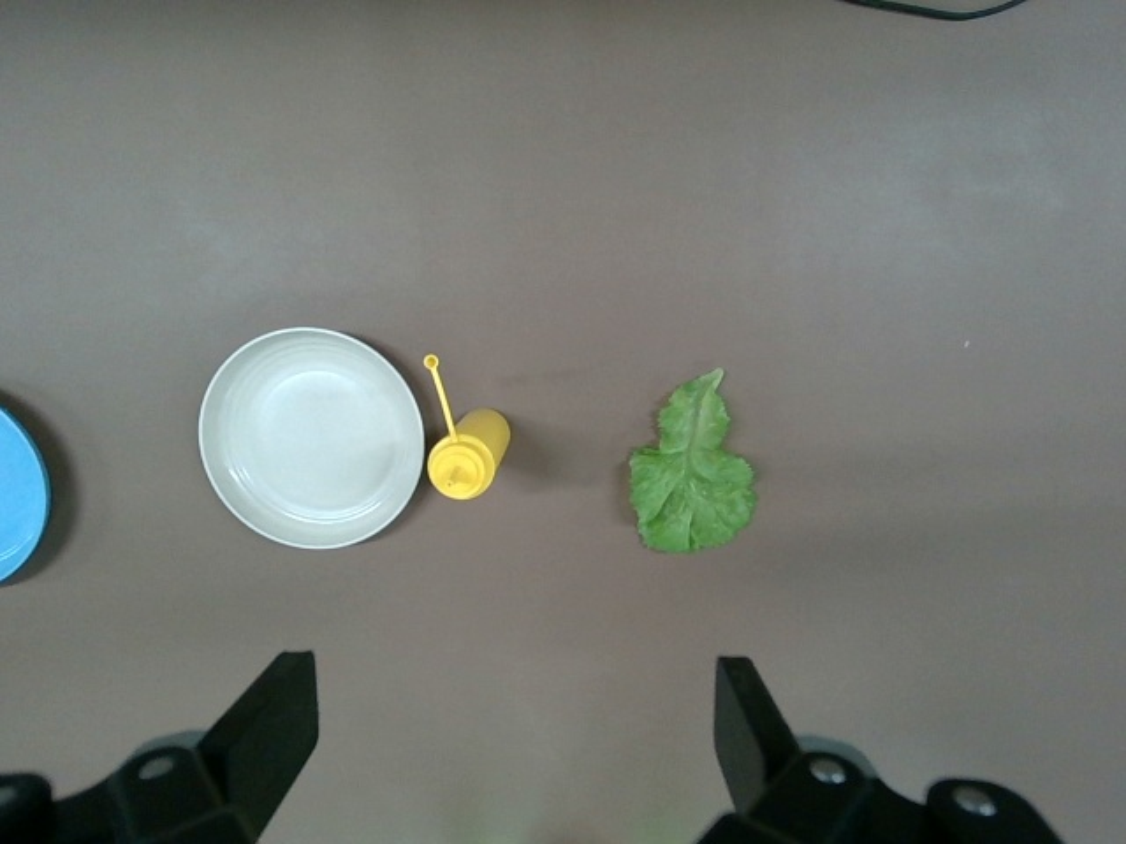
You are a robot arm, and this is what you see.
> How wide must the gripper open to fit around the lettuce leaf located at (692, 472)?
9.7 cm, roughly.
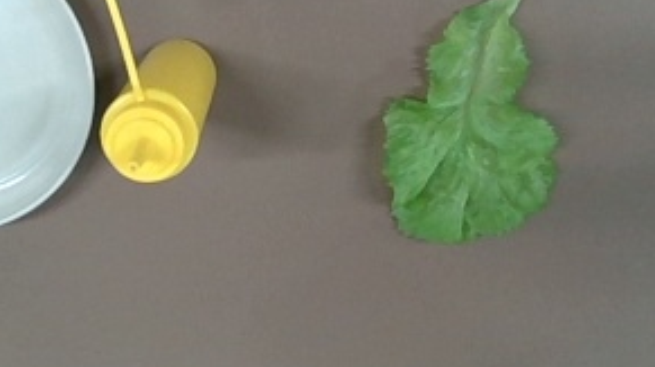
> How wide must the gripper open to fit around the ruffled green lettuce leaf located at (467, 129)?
9.3 cm, roughly.
